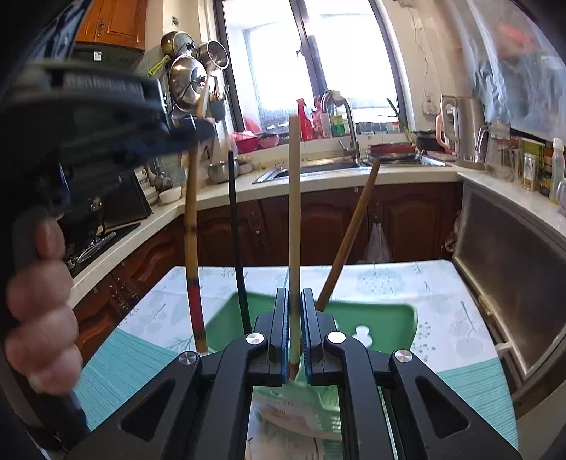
1. Say the depth of the spot at (344, 352). Measure in inches.
roughly 2.7 inches
2. Quick one: depth of the spot at (175, 235)? Measure in inches.
roughly 29.2 inches
3. What's the spatial distance between the spot at (344, 352) and the spot at (278, 93)? Measure in inches.
roughly 56.3 inches
4. Need depth of the spot at (270, 151) from the camera. Measure in inches.
roughly 41.0 inches
5. In this picture, how far from the camera is the spot at (441, 268)? Measure in inches.
roughly 11.0 inches
